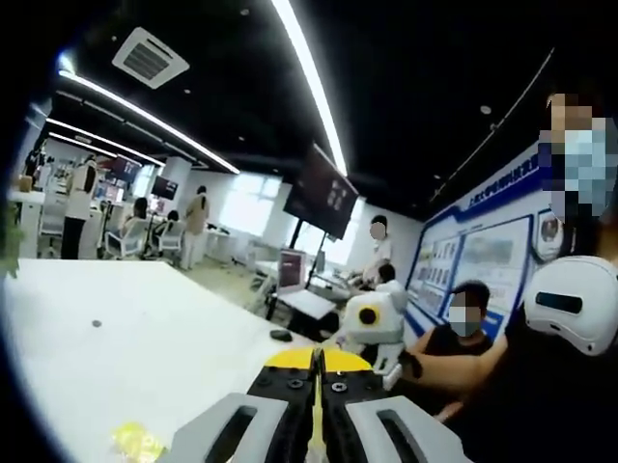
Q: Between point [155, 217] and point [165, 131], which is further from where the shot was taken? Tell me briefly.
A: I'd go with point [165, 131].
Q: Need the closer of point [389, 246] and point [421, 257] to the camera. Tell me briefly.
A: Point [389, 246] is closer.
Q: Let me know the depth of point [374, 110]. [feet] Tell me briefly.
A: It's about 7 ft away.
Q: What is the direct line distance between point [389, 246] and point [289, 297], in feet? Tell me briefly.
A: ~6 ft
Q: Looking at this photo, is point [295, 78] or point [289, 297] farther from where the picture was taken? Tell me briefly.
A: Point [295, 78] is further.
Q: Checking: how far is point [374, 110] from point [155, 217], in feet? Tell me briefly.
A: Best guess: 13 ft.
